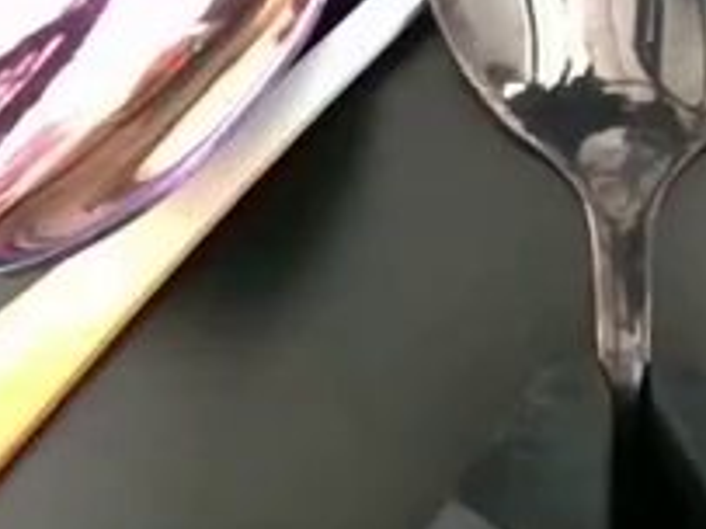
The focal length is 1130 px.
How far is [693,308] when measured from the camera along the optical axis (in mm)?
111

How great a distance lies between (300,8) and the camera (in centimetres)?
11.1

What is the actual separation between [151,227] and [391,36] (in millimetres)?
32

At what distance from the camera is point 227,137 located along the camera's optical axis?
0.388 feet

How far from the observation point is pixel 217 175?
0.12 metres

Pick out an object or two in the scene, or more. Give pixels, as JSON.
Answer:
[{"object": "iridescent purple spoon", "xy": [99, 8]}]

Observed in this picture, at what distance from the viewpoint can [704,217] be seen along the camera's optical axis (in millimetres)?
112

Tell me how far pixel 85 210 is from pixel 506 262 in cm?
4.2

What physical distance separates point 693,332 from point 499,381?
0.067ft

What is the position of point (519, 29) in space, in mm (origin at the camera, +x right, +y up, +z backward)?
(17, 23, -109)

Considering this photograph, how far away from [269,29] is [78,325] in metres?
0.04

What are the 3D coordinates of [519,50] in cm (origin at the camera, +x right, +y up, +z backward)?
(1.7, 2.1, -10.9)

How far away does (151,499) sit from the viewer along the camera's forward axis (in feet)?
0.40

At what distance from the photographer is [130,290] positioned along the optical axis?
4.77 inches

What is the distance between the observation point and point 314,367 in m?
0.12
